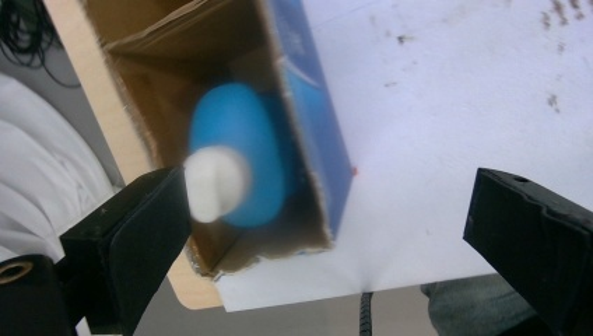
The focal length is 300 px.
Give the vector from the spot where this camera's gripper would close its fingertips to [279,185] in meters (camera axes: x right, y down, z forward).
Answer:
(-0.020, 0.003, 0.066)

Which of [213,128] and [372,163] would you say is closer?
[213,128]

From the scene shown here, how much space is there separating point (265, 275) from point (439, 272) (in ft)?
0.669

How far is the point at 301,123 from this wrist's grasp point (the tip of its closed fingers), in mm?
57

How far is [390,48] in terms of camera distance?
287 millimetres

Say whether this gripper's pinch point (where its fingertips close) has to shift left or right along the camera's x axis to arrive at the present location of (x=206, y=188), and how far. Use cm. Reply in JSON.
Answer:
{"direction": "left", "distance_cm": 5.3}

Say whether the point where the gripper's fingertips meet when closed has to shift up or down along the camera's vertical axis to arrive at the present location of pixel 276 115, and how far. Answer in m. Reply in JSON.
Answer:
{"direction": "up", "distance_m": 0.040}

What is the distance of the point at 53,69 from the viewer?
1152 millimetres

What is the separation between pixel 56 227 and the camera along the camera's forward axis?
1.241 m

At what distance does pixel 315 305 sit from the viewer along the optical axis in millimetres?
1143

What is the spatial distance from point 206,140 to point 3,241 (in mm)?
1593

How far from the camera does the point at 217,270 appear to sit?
206mm

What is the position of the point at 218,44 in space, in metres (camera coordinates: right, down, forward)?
(-0.061, -0.097, 0.237)

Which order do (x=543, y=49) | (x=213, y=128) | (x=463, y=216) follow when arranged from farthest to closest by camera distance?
(x=463, y=216) → (x=543, y=49) → (x=213, y=128)

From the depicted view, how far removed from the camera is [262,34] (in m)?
0.265

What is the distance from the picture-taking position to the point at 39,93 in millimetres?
1192

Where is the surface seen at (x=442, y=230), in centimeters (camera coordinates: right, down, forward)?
(15.3, 6.5, 31.8)

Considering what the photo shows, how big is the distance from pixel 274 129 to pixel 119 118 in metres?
0.310

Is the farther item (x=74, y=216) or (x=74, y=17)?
(x=74, y=216)

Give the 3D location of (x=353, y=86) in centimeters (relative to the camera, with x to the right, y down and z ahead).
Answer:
(5.6, -8.2, 30.3)

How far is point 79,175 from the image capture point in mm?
1203

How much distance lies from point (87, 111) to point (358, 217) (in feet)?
4.097

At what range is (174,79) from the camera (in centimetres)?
22.5

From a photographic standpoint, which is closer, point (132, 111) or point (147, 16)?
point (132, 111)

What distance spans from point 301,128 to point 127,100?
0.348 ft

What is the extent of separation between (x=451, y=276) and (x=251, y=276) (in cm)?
23.4

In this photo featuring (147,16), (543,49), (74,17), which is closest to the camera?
(147,16)
